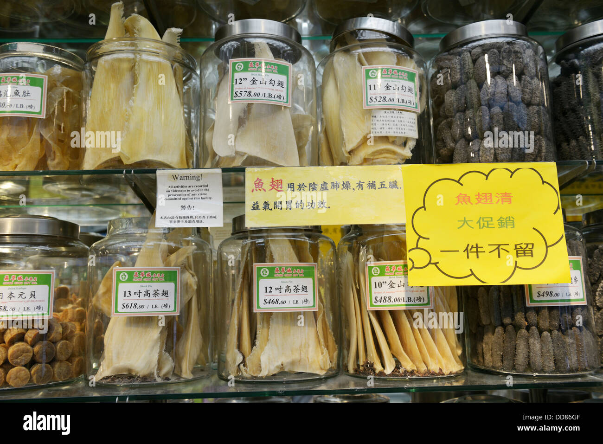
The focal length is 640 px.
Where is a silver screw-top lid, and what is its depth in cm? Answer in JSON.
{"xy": [482, 32], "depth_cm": 117.6}
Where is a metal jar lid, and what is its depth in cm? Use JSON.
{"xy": [243, 227], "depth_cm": 115.6}
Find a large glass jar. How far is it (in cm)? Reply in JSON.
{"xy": [149, 305], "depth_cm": 106.9}
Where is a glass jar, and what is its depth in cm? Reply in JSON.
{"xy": [277, 305], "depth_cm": 107.6}
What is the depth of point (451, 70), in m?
1.182
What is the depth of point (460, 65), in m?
1.170
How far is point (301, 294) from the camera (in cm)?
108.5
